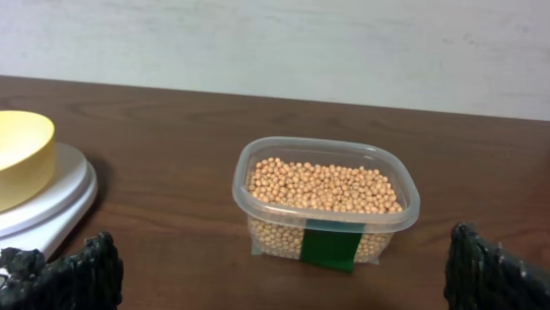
Q1. How far into the scene is point x=347, y=11, counting from the camera?
A1. I'd estimate 20.9 inches.

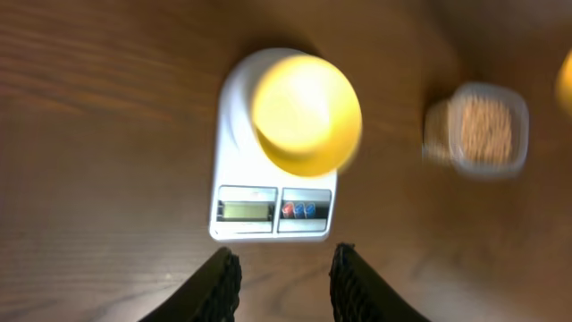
Q2. How far into the scene is point x=263, y=291, counting from the camera?
A2. I'd estimate 14.2 inches.

